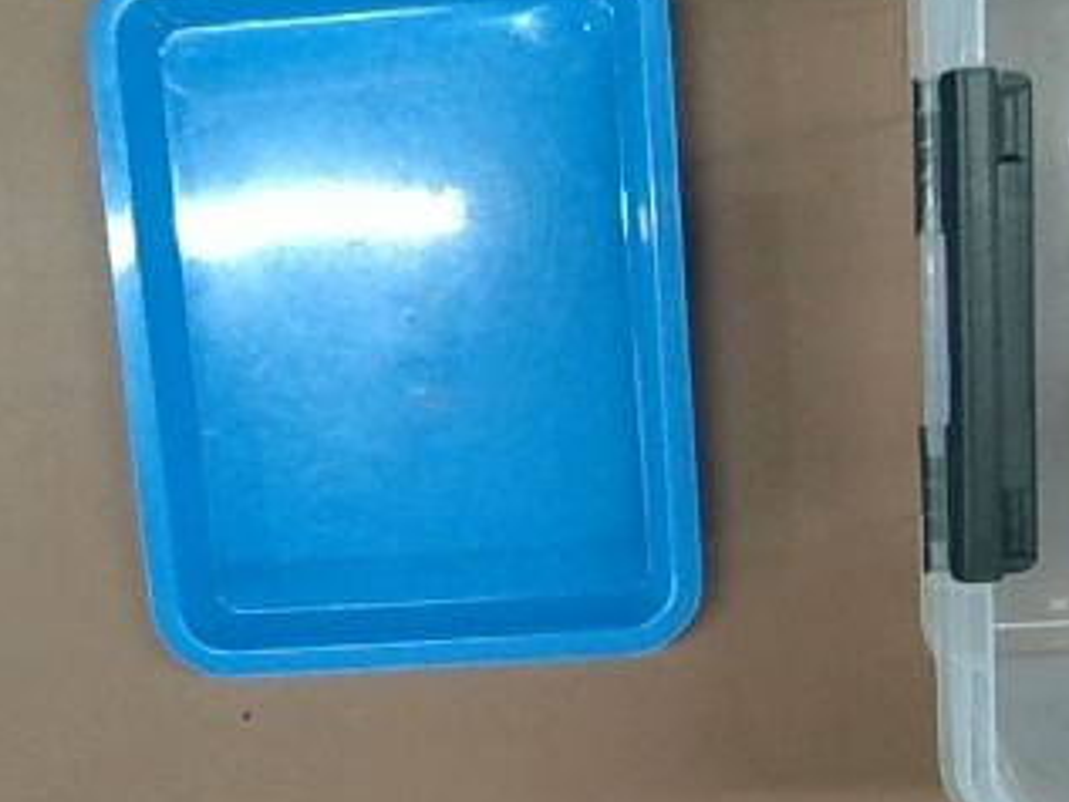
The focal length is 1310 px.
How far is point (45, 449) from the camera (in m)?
0.642
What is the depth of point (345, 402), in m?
0.635
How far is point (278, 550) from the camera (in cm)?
64.7
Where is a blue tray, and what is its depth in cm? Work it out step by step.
Location: (389, 160)
Opposite edges: (118, 323), (684, 286)
Span in the image = sqrt((684 - 118)^2 + (323 - 286)^2) = 567 px
Physical span: about 26.2 cm
Distance = focal length * physical span / span in the image = 1310 * 26.2 / 567 = 60.5 cm
